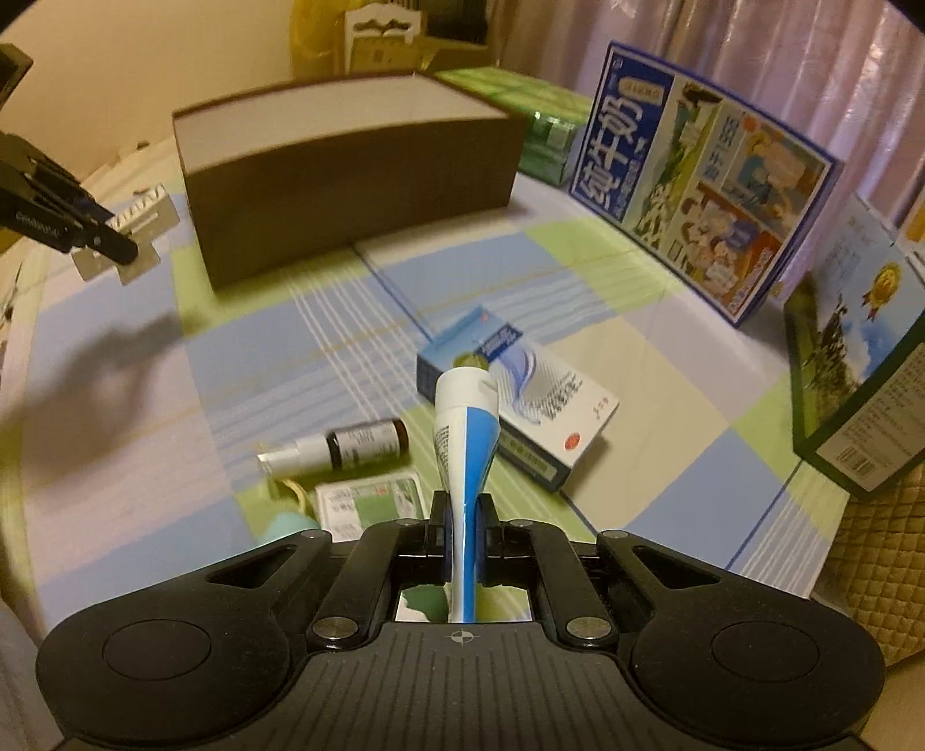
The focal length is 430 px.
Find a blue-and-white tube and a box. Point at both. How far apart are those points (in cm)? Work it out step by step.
Blue-and-white tube: pixel (467, 428), depth ≈ 14.7 cm
Box: pixel (554, 410), depth ≈ 25.4 cm
Offset in the image plane ≈ 5.3 cm
Depth offset = 25.4 − 14.7 = 10.7 cm
Straight-line distance = √(offset in the image plane² + depth offset²) = √(5.3² + 10.7²) = 11.9 cm
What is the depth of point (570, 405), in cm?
25.8
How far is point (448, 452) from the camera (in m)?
0.143
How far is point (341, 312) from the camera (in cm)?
33.4
